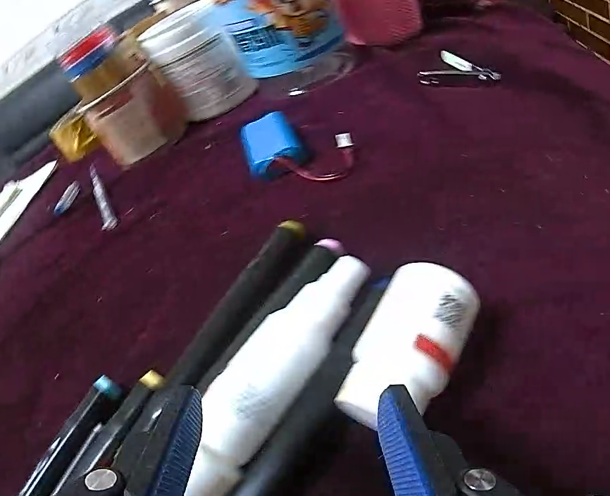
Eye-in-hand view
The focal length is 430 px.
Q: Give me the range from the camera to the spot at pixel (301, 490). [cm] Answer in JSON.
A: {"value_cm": 14.1}
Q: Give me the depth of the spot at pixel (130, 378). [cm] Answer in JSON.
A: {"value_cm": 21.1}
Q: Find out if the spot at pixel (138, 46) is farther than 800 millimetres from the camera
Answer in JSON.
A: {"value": false}
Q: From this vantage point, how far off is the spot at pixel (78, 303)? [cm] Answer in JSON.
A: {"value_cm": 27.9}
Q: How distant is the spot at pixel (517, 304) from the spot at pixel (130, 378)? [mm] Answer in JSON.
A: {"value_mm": 193}
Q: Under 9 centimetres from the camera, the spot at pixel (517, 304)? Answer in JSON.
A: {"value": false}
